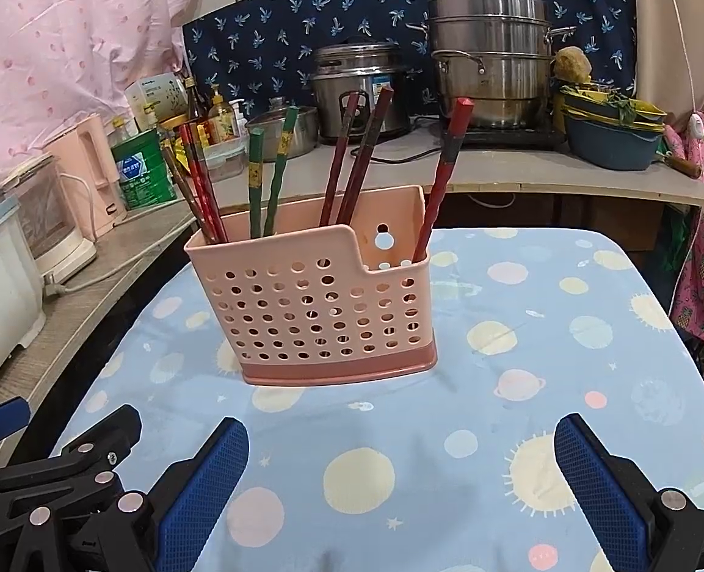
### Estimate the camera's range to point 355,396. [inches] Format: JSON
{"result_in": 12.2}

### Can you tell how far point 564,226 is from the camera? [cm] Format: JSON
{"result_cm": 70.2}

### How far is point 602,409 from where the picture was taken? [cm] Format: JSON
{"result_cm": 24.0}

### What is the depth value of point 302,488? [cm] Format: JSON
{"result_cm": 24.7}

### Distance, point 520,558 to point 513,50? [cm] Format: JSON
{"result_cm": 82.3}

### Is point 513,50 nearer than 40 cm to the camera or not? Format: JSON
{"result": false}

